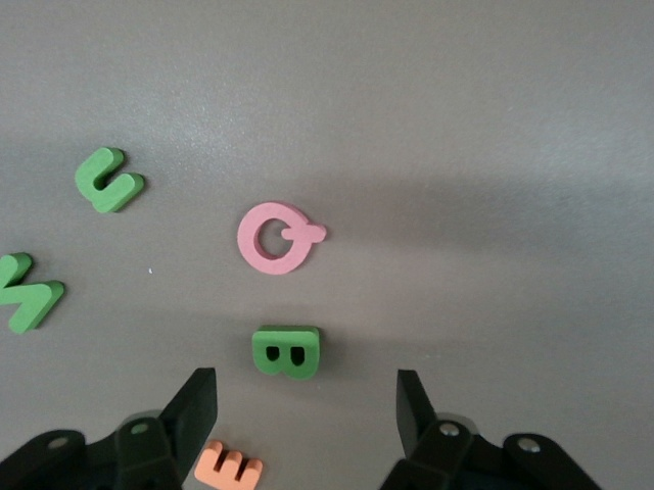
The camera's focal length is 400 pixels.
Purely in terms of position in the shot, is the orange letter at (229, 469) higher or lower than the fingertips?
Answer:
lower
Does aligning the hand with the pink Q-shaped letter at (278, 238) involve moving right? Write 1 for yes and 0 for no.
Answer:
0
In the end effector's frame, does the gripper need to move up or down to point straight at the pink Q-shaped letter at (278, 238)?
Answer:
up
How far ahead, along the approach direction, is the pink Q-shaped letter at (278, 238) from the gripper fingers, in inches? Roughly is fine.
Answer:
1 inch
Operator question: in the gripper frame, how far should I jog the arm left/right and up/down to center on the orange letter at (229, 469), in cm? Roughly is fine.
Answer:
4 centimetres to the left / 5 centimetres down
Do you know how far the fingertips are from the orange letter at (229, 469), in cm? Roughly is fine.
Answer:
7 centimetres
